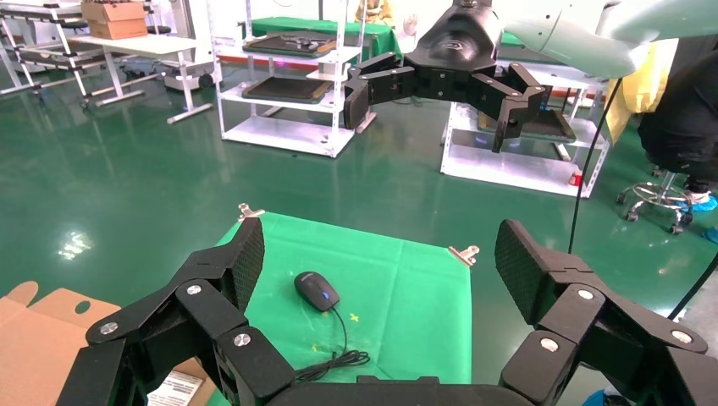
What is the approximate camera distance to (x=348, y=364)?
0.617m

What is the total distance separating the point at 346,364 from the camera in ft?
2.024
